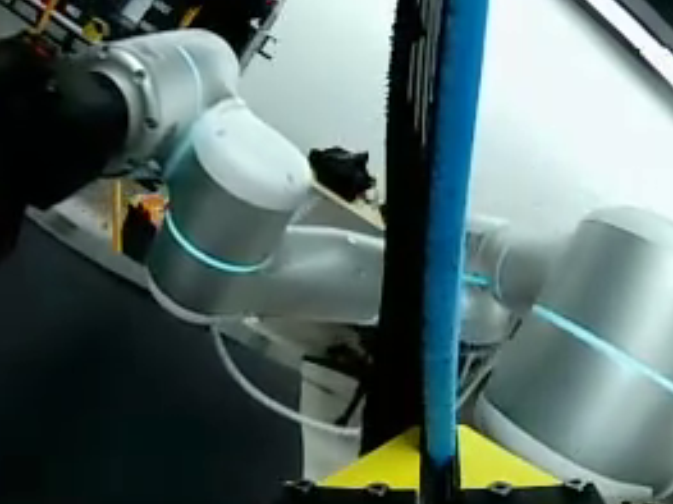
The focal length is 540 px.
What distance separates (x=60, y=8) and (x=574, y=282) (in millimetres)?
2935

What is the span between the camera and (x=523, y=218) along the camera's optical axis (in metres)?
3.28

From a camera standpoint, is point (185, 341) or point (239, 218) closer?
point (239, 218)

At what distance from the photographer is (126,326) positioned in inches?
32.94

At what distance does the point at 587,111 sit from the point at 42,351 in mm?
3297

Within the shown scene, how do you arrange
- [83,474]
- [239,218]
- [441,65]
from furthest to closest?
[83,474], [239,218], [441,65]

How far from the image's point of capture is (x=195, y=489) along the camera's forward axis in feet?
2.07

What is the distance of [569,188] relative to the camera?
10.572 ft

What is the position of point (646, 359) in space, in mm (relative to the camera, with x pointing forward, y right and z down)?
(267, 173, 64)

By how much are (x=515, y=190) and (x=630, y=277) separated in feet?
10.22

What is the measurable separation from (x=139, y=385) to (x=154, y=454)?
125mm

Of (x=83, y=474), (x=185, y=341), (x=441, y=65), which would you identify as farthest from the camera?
(x=185, y=341)

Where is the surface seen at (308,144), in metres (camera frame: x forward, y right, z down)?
(3.092, -0.172, -0.616)

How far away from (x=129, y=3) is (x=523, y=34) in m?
2.29

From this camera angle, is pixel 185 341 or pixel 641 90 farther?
pixel 641 90

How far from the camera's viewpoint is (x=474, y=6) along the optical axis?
0.07 metres

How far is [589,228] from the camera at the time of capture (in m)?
0.31

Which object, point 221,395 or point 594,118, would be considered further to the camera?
point 594,118

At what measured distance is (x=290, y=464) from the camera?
78.3 cm

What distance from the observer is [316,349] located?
2.92 metres

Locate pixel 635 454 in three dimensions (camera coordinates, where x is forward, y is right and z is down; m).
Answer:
(0.277, 0.176, 0.128)

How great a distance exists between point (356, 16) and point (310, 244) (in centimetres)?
273.1

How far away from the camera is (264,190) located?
15.86 inches
